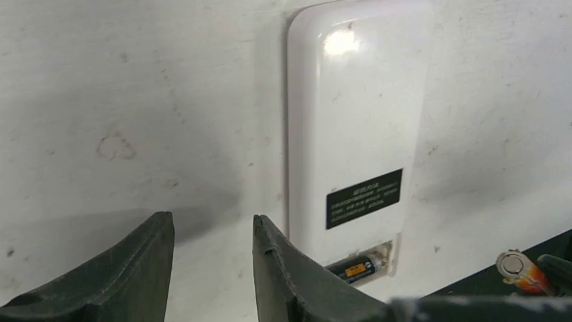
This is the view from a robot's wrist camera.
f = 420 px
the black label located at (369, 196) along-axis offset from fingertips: 2 cm.
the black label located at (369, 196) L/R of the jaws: Right.
